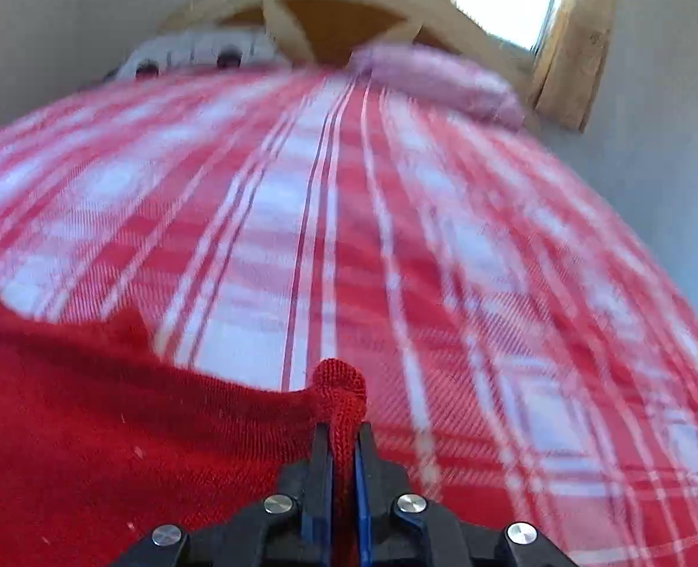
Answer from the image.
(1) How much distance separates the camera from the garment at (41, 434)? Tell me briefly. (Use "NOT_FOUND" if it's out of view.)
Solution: Maybe 0.096 m.
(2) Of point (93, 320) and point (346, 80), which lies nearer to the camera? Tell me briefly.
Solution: Looks like point (93, 320).
